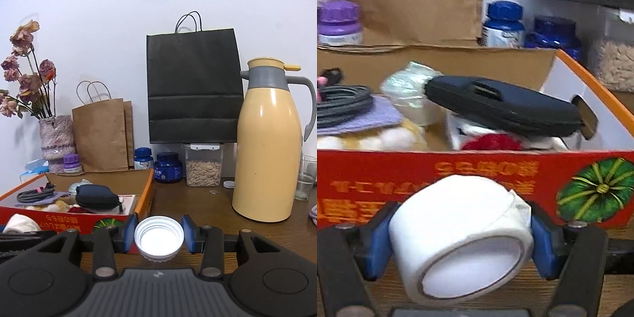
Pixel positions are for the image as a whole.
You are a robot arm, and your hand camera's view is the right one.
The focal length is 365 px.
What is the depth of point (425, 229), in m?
0.11
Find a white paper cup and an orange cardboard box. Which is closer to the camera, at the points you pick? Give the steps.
White paper cup: at (461, 224), depth ≈ 11.0 cm
Orange cardboard box: at (368, 190), depth ≈ 21.0 cm
Compare the depths: 11.0 < 21.0
Answer: white paper cup
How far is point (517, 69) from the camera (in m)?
0.42
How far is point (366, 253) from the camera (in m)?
0.10
